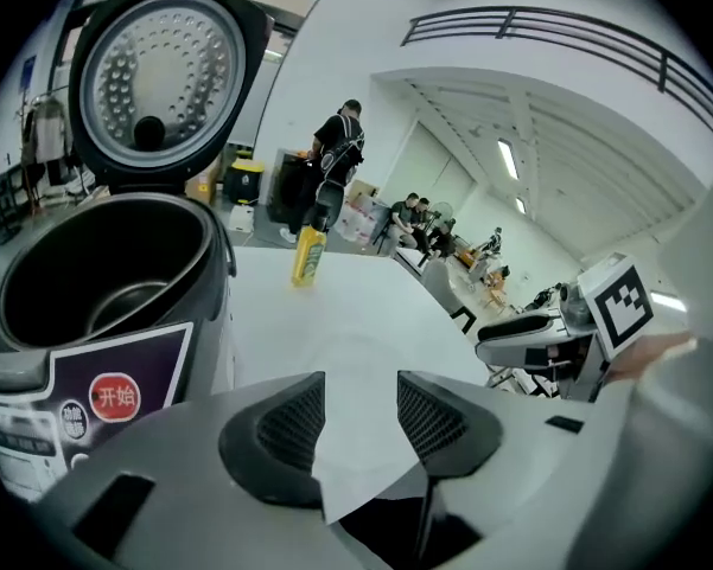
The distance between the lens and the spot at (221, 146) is 17 centimeters.
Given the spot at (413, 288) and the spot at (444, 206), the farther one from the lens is the spot at (444, 206).
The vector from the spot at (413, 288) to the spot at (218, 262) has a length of 62 centimeters.
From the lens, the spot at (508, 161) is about 192 centimeters away.
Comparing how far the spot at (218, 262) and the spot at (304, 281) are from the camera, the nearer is the spot at (218, 262).
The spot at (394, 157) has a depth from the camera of 289 centimeters.
